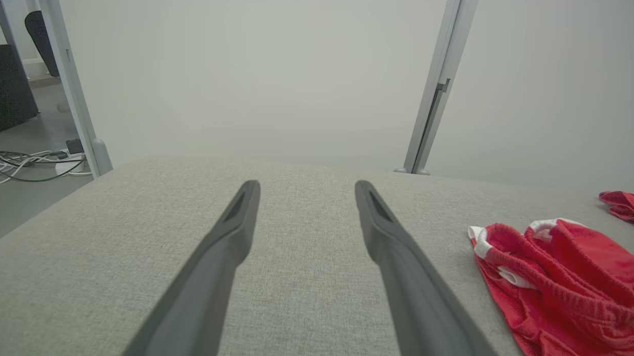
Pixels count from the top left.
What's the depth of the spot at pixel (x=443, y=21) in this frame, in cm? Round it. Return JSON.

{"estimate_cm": 57}

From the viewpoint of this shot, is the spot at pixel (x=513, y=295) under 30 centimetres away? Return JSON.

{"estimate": true}

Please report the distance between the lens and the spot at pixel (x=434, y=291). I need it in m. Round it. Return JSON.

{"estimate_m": 0.06}

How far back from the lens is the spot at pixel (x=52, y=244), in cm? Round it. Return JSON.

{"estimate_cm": 25}

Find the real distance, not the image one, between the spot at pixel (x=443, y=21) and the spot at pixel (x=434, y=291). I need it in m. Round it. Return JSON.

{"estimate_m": 0.70}

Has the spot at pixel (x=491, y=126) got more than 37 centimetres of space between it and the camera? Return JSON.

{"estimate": true}

